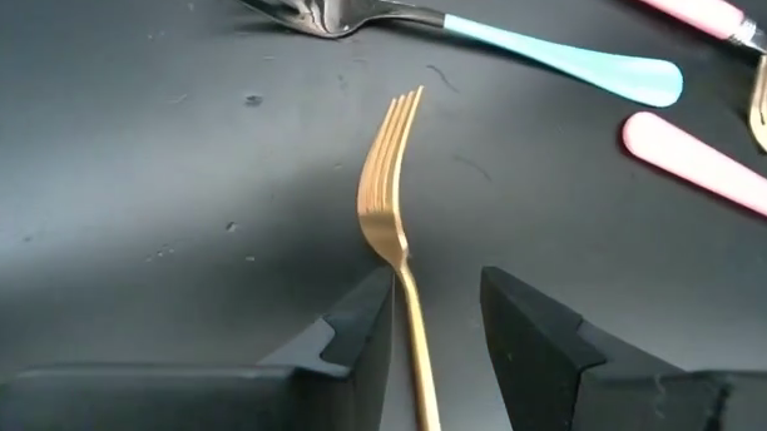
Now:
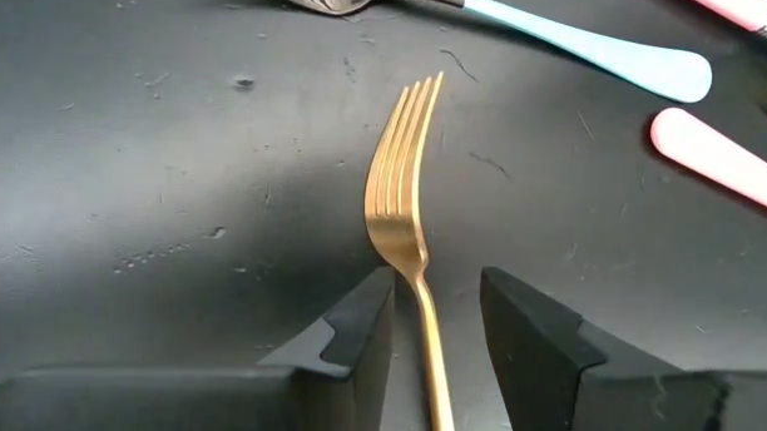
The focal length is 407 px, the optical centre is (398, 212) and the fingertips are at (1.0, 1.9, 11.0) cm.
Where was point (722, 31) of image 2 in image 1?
[694, 41]
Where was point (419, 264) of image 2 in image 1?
[401, 253]
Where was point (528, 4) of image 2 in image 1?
[506, 22]
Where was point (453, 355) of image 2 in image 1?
[436, 347]
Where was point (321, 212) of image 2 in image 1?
[321, 208]
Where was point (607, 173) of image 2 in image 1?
[583, 173]
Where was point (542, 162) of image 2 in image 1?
[520, 163]
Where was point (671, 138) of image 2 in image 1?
[642, 140]
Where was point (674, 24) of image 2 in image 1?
[647, 35]
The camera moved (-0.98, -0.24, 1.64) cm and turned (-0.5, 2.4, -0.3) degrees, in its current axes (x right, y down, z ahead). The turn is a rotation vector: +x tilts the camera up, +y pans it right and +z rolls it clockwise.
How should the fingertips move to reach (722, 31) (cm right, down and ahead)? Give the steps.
In image 1: (694, 41)
Lens distortion: small
Without the rotation = (694, 41) rotated by (0.5, -2.4, 0.3) degrees = (671, 43)
Parallax in x = 671 - 722 = -51 px
Pixels from centre = 671 - 398 = 273 px
Depth = (focal length * move right - pixels from centre * move ahead) / parallax = (407 * (-0.98) - 273 * 1.64) / (-51) = (-398.86 - 447.72) / (-51) = -846.58 / (-51) = 16.6 cm
Right of the camera: about 13.4 cm
Down from the camera: about -7.5 cm
From the fingertips = (right, down, depth) - fingertips = (13.4, -7.5, 16.6) - (1.0, 1.9, 11.0) = (12.4, -9.4, 5.6) cm
Between the fingers? no
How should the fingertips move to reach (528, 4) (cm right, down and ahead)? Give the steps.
In image 1: (506, 22)
Lens distortion: small
Without the rotation = (506, 22) rotated by (0.5, -2.4, 0.3) degrees = (489, 20)
Parallax in x = 489 - 528 = -39 px
Pixels from centre = 489 - 398 = 91 px
Depth = (focal length * move right - pixels from centre * move ahead) / parallax = (407 * (-0.98) - 91 * 1.64) / (-39) = (-398.86 - 149.24) / (-39) = -548.1 / (-39) = 14.1 cm
Right of the camera = (x - centre x) * depth / focal length = (528 - 398) * 14.1 / 407 = 4.5 cm
Down from the camera = (y - centre y) * depth / focal length = (4 - 212) * 14.1 / 407 = -7.2 cm
From the fingertips = (right, down, depth) - fingertips = (4.5, -7.2, 14.1) - (1.0, 1.9, 11.0) = (3.5, -9.1, 3.1) cm
Between the fingers? no
